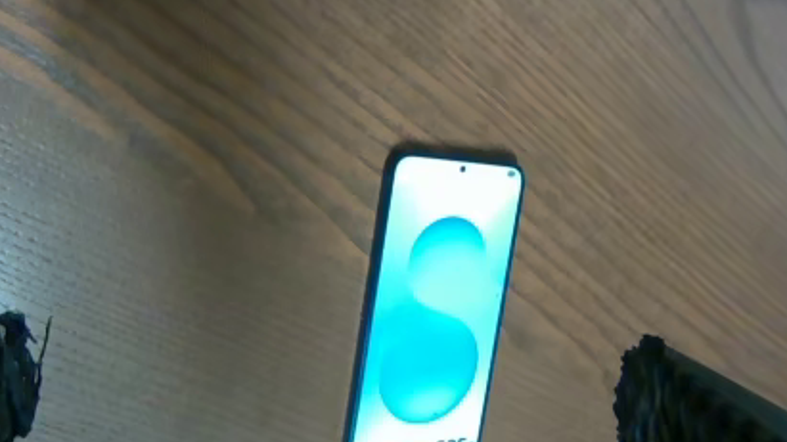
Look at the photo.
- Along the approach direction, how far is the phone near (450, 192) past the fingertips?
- around 18.2 cm
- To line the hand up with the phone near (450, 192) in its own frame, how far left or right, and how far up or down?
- 5.8 cm right, 6.9 cm down
